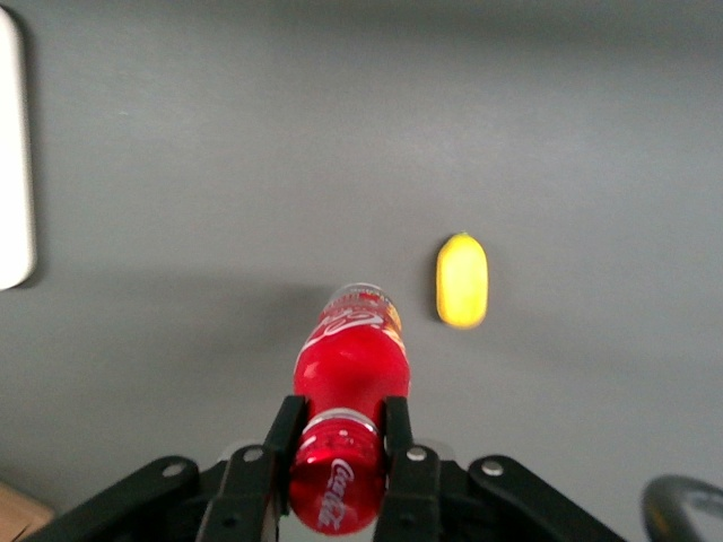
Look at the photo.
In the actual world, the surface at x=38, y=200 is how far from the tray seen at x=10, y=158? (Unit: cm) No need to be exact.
4 centimetres.

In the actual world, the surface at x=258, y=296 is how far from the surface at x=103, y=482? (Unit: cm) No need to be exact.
29 centimetres.

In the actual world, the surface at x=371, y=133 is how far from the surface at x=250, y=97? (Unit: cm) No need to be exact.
12 centimetres.

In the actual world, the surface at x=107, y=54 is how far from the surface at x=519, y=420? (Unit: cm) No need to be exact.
55 centimetres.

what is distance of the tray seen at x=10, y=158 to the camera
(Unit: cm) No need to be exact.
41 centimetres.

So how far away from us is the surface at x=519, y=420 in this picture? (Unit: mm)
469 millimetres.

